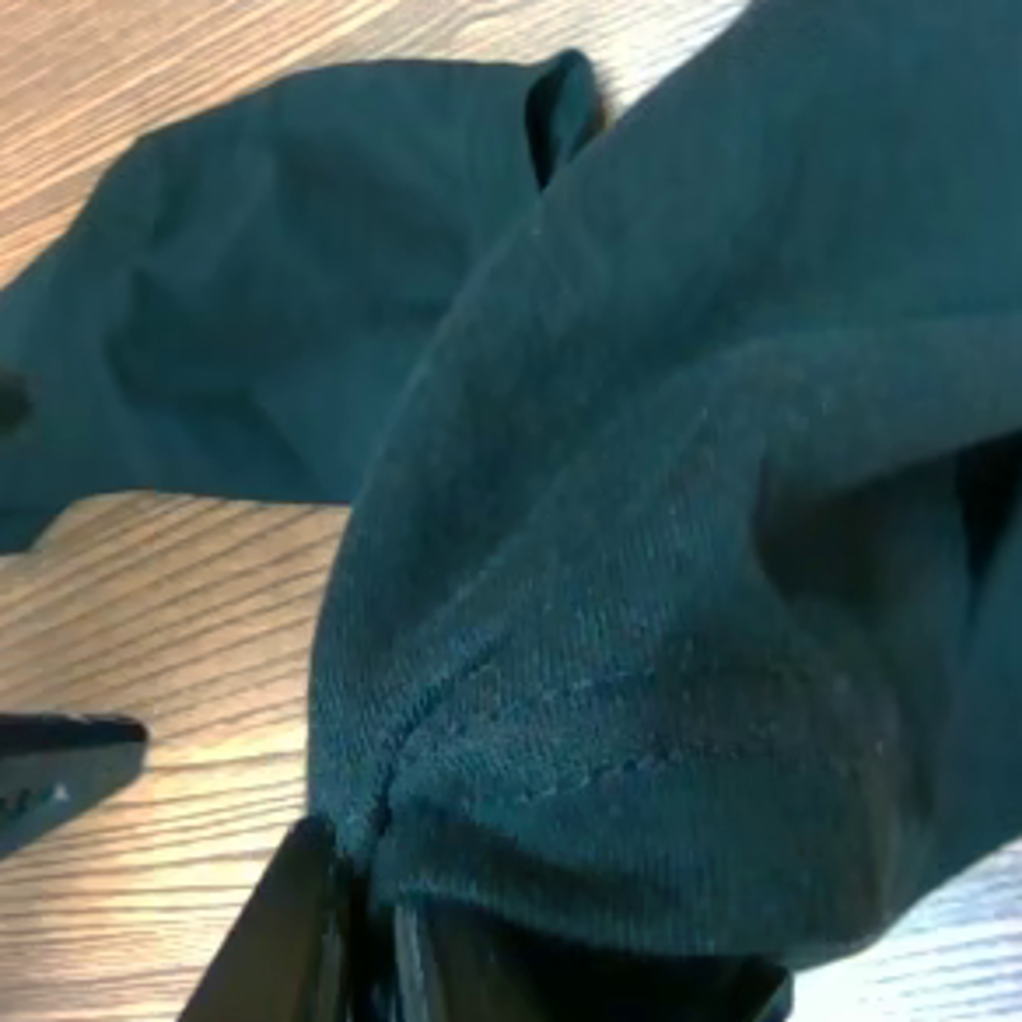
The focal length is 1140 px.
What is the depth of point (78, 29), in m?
0.430
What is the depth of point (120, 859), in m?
0.398
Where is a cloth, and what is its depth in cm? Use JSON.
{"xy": [218, 320], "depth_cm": 35.7}
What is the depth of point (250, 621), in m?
0.382
